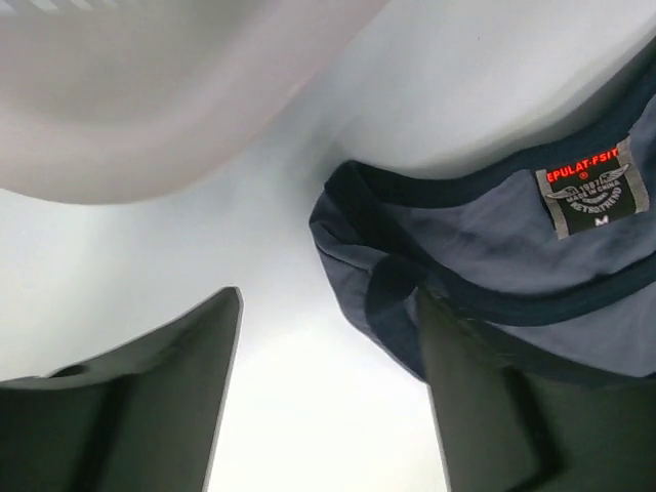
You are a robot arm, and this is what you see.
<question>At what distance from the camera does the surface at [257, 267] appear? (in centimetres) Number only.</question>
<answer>19.3</answer>
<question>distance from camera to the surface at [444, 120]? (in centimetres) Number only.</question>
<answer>17.6</answer>
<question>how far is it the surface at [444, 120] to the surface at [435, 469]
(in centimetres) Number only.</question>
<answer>22.7</answer>
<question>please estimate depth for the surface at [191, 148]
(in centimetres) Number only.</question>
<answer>16.8</answer>
